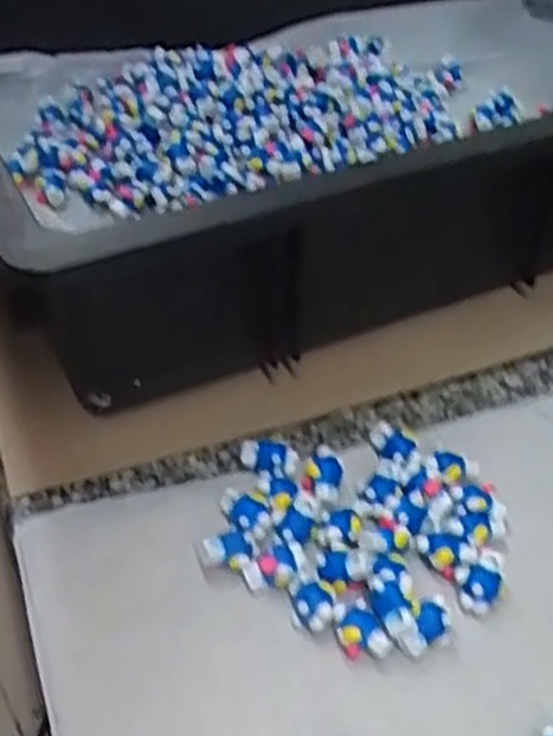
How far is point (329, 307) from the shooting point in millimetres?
379

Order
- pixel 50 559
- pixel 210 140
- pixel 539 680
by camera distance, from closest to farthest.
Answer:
pixel 539 680 → pixel 50 559 → pixel 210 140

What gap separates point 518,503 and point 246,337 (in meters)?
0.125

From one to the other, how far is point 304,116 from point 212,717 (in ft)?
1.055

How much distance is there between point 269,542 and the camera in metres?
0.327

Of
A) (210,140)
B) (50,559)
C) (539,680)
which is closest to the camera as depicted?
(539,680)

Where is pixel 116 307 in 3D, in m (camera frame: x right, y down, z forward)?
(-0.055, -0.021, 0.318)

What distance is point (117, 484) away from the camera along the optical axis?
1.155ft

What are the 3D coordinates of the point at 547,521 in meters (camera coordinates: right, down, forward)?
(0.102, 0.058, 0.339)

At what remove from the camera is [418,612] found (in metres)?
0.303

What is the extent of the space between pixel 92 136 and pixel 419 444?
0.265 metres

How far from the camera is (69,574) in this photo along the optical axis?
1.064ft

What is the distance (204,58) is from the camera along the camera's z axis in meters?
0.514

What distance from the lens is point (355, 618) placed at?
0.988 ft

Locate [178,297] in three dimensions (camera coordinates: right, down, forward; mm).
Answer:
(-35, -25, 329)

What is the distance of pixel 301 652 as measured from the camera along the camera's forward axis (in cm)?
30.7

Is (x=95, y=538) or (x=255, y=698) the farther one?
(x=95, y=538)

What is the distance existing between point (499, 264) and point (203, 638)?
21.2 cm

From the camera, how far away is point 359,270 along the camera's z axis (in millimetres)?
365

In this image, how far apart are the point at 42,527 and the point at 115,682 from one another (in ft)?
0.209

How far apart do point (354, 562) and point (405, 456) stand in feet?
0.174

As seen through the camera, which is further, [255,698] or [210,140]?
[210,140]

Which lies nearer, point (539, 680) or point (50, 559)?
point (539, 680)
